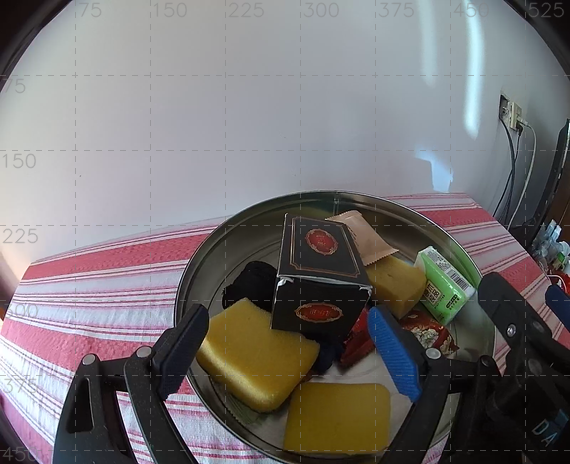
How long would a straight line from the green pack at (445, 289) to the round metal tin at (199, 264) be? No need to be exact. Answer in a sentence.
Measured in 3D, the distance from the green pack at (445, 289) to the round metal tin at (199, 264) is 22 cm.
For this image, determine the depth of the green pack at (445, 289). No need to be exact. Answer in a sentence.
The distance between the lens and the green pack at (445, 289) is 16 cm.
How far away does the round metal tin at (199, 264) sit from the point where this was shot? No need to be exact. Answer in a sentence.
The round metal tin at (199, 264) lies at roughly 18 cm from the camera.
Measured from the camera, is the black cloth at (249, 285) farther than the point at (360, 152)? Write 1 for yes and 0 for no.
0
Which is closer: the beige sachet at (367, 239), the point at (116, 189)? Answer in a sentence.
Checking the beige sachet at (367, 239) against the point at (116, 189), the one with less depth is the beige sachet at (367, 239).
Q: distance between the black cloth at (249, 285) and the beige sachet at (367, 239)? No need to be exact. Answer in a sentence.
The distance from the black cloth at (249, 285) to the beige sachet at (367, 239) is 12 cm.
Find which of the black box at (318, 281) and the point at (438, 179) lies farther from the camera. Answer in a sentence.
Of the black box at (318, 281) and the point at (438, 179), the one sitting further away is the point at (438, 179).
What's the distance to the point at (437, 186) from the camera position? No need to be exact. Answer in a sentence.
The distance from the camera to the point at (437, 186) is 39 cm.
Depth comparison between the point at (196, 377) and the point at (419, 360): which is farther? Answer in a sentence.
Looking at the point at (196, 377) and the point at (419, 360), the one further back is the point at (196, 377).
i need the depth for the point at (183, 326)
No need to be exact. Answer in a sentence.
From the lens, the point at (183, 326) is about 8 cm away.
